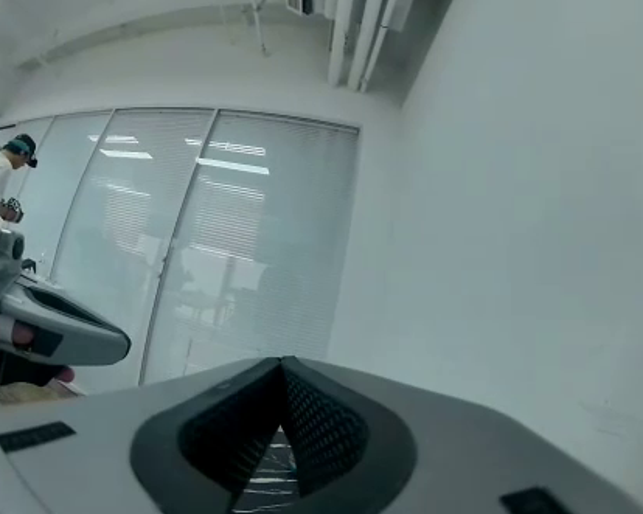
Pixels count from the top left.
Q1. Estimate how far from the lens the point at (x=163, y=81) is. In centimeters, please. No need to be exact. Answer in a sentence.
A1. Measured from the camera, the point at (x=163, y=81) is 151 centimeters away.

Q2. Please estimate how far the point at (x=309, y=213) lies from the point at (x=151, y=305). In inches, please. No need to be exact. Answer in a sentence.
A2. The distance separating the point at (x=309, y=213) and the point at (x=151, y=305) is roughly 47 inches.

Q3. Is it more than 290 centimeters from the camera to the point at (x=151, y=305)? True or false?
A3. False

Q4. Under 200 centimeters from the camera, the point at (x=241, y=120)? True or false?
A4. True

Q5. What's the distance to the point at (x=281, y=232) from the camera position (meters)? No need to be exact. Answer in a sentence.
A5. In this image, the depth of the point at (x=281, y=232) is roughly 1.43 meters.

